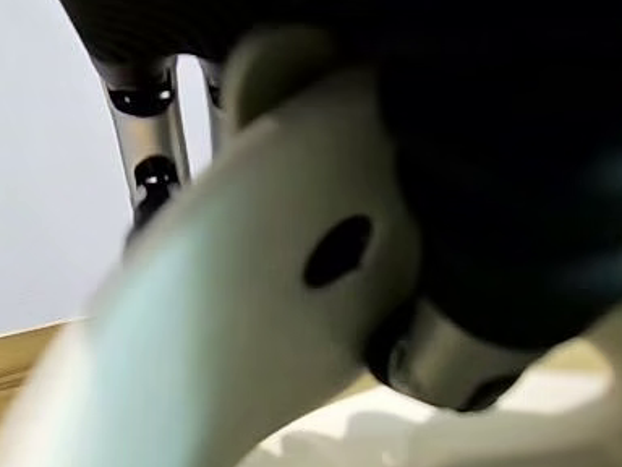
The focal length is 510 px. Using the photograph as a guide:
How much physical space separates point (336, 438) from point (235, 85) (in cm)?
9.2

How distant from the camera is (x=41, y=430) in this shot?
7.0cm

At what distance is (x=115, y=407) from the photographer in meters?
0.07

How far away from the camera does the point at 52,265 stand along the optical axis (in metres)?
0.16

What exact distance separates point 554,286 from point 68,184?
0.15m

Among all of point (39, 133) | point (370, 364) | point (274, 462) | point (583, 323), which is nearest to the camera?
point (583, 323)

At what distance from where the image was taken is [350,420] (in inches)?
5.03

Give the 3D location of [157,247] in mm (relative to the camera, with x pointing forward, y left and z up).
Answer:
(72, 21, -2)

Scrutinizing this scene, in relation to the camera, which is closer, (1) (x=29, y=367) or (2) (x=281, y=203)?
(2) (x=281, y=203)

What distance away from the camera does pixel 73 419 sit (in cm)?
7.0

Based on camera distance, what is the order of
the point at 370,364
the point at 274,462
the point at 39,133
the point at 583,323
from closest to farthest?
the point at 583,323
the point at 370,364
the point at 274,462
the point at 39,133

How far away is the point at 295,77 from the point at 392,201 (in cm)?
2.2

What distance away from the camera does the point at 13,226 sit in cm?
16.4

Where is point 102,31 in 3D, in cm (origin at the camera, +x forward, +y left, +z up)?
(8.2, 3.2, 3.0)

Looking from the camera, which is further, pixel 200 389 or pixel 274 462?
pixel 274 462

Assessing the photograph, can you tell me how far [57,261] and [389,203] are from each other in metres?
0.12

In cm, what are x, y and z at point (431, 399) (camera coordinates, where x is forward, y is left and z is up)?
(8.7, -2.2, -2.9)

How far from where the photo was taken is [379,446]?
126 millimetres

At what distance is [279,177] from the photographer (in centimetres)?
7.3

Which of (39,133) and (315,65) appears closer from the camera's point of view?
(315,65)

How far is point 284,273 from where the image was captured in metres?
0.08

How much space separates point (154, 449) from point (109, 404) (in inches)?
0.48

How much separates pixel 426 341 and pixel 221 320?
0.108ft
